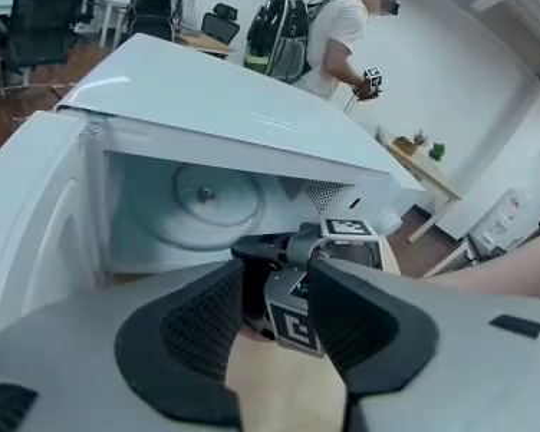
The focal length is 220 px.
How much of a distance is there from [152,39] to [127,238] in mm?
303

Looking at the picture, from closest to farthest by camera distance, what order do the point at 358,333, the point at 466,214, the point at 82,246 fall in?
the point at 358,333, the point at 82,246, the point at 466,214

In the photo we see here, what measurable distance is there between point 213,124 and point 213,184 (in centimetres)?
27.8

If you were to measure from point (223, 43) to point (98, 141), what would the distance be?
8.892 feet

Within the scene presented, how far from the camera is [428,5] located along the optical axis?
4.420 feet

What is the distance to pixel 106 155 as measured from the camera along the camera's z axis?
14.4 centimetres

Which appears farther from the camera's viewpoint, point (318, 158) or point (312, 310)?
point (318, 158)

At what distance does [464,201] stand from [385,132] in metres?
1.562

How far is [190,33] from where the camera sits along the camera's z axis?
157.8cm

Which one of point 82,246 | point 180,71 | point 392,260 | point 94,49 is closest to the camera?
point 82,246

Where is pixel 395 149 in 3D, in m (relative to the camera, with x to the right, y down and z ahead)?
(1.217, -0.584, 1.839)

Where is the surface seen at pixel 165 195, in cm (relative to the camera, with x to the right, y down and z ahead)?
(-18.1, -2.9, 36.1)

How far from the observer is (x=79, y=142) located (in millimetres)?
99

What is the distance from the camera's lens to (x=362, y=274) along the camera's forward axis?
3.77 inches

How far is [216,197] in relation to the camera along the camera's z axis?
41.1cm

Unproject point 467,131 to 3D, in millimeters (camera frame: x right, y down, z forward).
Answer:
(2548, -919, 2040)

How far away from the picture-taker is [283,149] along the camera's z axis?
0.184m

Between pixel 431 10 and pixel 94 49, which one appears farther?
pixel 94 49

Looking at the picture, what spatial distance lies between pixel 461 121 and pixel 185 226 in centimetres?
324.0

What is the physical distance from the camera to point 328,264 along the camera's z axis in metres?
0.108

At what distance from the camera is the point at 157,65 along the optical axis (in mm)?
183

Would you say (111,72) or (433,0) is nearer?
(111,72)

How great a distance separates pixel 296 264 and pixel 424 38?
302.0 centimetres
